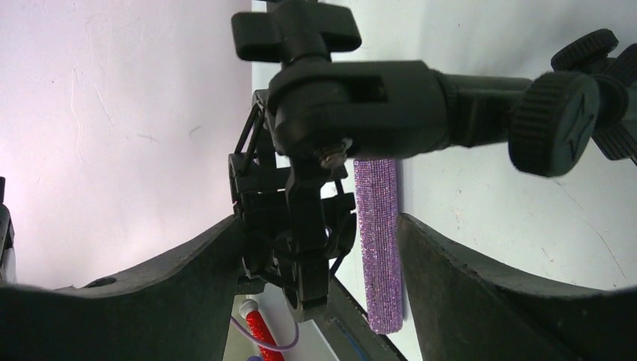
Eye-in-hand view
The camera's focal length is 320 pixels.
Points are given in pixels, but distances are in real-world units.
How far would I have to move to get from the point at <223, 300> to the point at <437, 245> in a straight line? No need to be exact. 8 centimetres
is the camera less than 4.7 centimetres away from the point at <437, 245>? No
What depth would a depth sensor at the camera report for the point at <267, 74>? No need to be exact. 60 centimetres
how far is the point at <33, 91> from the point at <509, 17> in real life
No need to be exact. 72 centimetres
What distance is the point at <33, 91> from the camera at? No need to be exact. 56 centimetres
